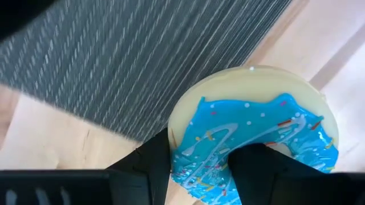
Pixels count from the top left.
**Question:** Quick one: how much further out is pixel (x=16, y=63) than the blue-iced donut at (x=250, y=119)?
[a] 0.10 meters
[b] 0.20 meters
[c] 0.39 meters
[d] 0.05 meters
**Answer:** [d] 0.05 meters

**Question:** Please estimate how far pixel (x=282, y=181) lies from the blue-iced donut at (x=250, y=119). A rough figure will do.
**Answer:** 0.03 meters.

**Question:** What's the camera depth reading for pixel (x=214, y=41)?
[a] 0.02 meters
[b] 0.12 meters
[c] 0.06 meters
[d] 0.03 meters
**Answer:** [b] 0.12 meters

